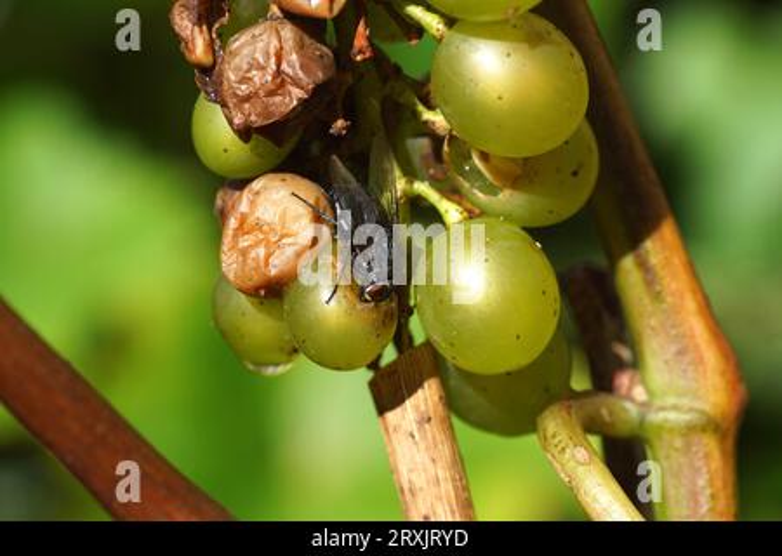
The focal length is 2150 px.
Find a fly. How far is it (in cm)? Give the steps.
Location: (353, 221)
Opposite edges: (337, 158), (383, 301)
Apparent size = sqrt((383 - 337)^2 + (301 - 158)^2) = 150 px
Physical size ≈ 1.2 cm
Depth = focal length * physical size / apparent size = 2150 * 1.2 / 150 = 17.2 cm
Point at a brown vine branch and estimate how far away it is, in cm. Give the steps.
Location: (609, 365)
Opposite edges: (588, 266), (647, 518)
Apparent size = sqrt((647 - 588)^2 + (518 - 266)^2) = 259 px
Physical size ≈ 2.4 cm
Depth = focal length * physical size / apparent size = 2150 * 2.4 / 259 = 19.9 cm
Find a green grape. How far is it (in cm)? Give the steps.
Location: (510, 86)
Opposite edges: (435, 59), (584, 110)
Apparent size = sqrt((584 - 435)^2 + (110 - 59)^2) = 157 px
Physical size ≈ 1.3 cm
Depth = focal length * physical size / apparent size = 2150 * 1.3 / 157 = 17.8 cm
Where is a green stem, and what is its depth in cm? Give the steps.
Location: (584, 454)
Opposite edges: (577, 398), (607, 520)
Apparent size = sqrt((607 - 577)^2 + (520 - 398)^2) = 126 px
Physical size ≈ 1.1 cm
Depth = focal length * physical size / apparent size = 2150 * 1.1 / 126 = 18.8 cm
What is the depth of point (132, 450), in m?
0.18
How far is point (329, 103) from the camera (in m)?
0.18
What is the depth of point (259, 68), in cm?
17.3
